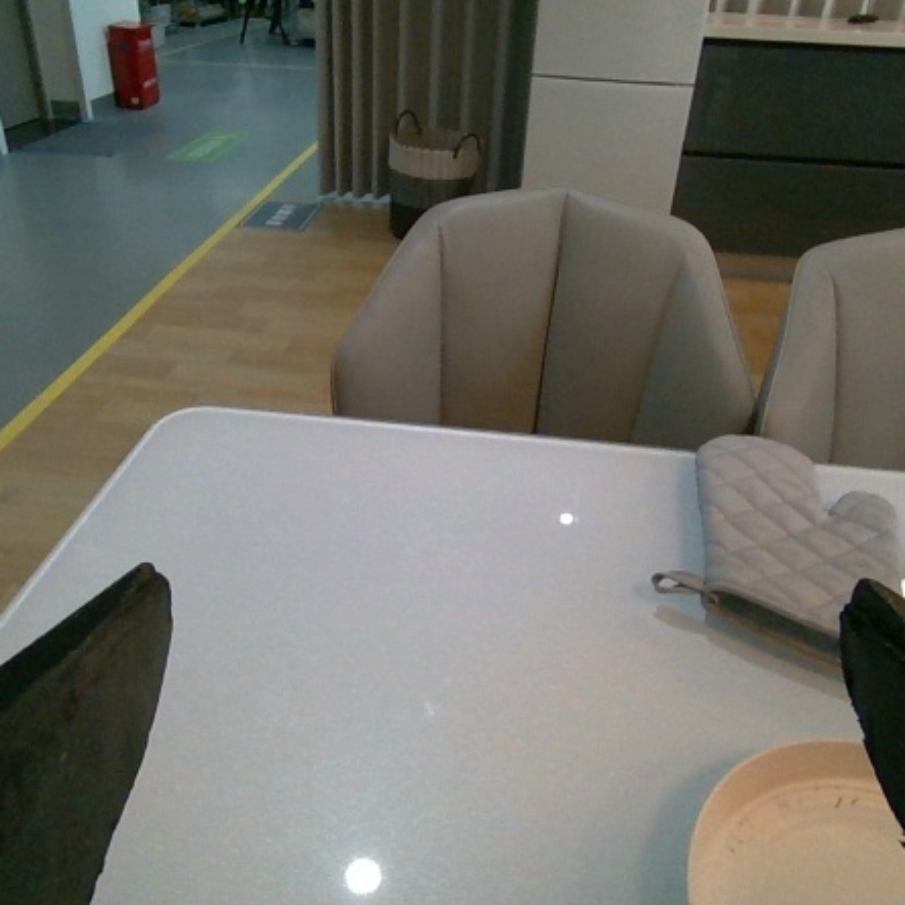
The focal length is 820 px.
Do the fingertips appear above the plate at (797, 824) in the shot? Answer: yes
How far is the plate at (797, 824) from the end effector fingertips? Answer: roughly 445mm
